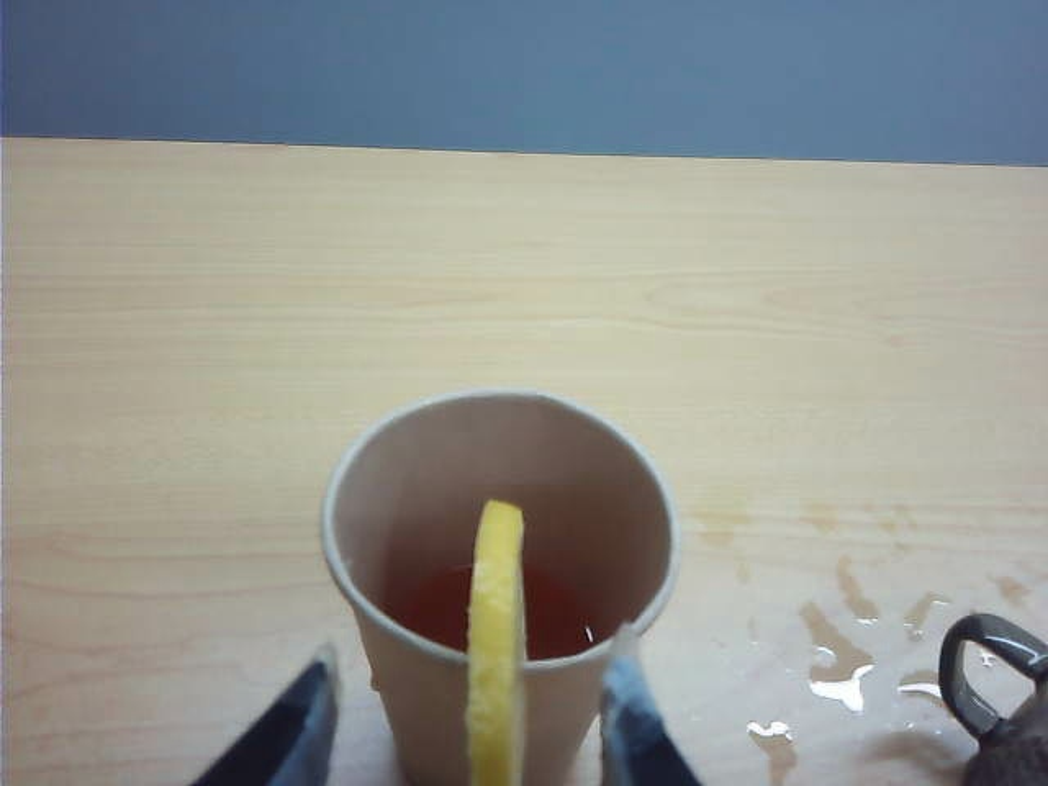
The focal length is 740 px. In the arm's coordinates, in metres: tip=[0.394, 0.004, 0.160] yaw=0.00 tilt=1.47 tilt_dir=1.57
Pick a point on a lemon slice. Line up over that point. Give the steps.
Lemon slice: pixel (496, 593)
Where the gripper would land: (467, 731)
Gap right in the image ~ 0.004 m
Gap up in the image ~ 0.016 m
Image right, in the arm's axes = (cos(yaw), sin(yaw)) = (cos(0.00), sin(0.00)) = (1.000, 0.000)
Image up, in the arm's axes = (-sin(yaw), cos(yaw)) = (0.000, 1.000)
Move = gap right * image right + gap up * image up = 0.004 * (1.000, 0.000) + 0.016 * (0.000, 1.000) = (0.004, 0.016) m
Target = tip + move = (0.394, 0.004) + (0.004, 0.016) = (0.398, 0.020) m
Length of the move = sqrt(0.004**2 + 0.016**2) = 0.016 m
Lined up already (within 0.02 m)? 0.016 < 0.02, so yes
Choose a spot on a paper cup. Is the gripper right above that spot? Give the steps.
Paper cup: pixel (410, 490)
Where the gripper would land: (467, 731)
Gap right in the image ~ -0.022 m
Gap up in the image ~ 0.082 m
Image right, in the arm's axes = (cos(yaw), sin(yaw)) = (cos(0.00), sin(0.00)) = (1.000, 0.000)
Image up, in the arm's axes = (-sin(yaw), cos(yaw)) = (0.000, 1.000)
Move = gap right * image right + gap up * image up = -0.022 * (1.000, 0.000) + 0.082 * (0.000, 1.000) = (-0.022, 0.082) m
Target = tip + move = (0.394, 0.004) + (-0.022, 0.082) = (0.372, 0.086) m
Length of the move = sqrt((-0.022)**2 + 0.082**2) = 0.085 m
Lined up (within 0.02 m)? 0.085 >= 0.02, so no
